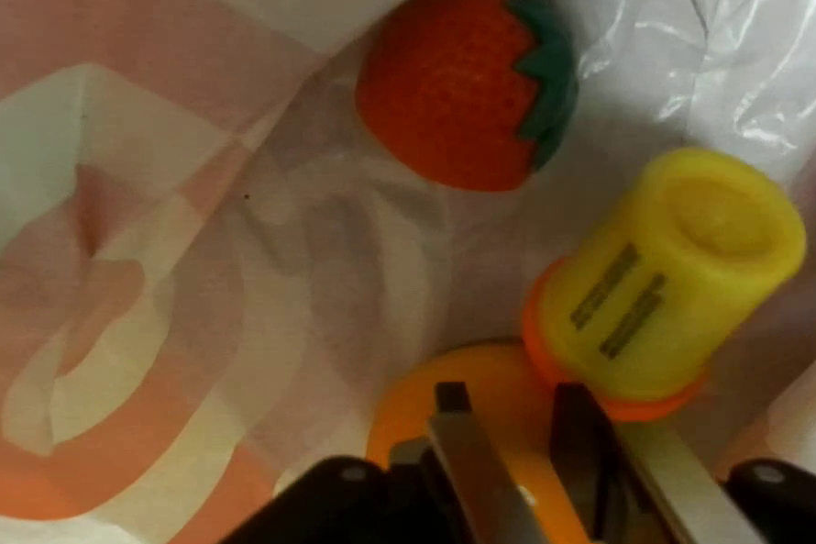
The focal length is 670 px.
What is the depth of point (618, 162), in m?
0.183
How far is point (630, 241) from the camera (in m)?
0.137
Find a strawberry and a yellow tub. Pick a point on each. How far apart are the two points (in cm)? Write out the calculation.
Strawberry: at (443, 102), depth: about 14.7 cm
Yellow tub: at (663, 266), depth: about 13.2 cm
Offset across the image: about 5.6 cm
Depth offset = 14.7 - 13.2 = 1.5 cm
Total distance = sqrt(offset across the image^2 + depth offset^2) = sqrt(5.6^2 + 1.5^2) = 5.8 cm
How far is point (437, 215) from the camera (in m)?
0.193
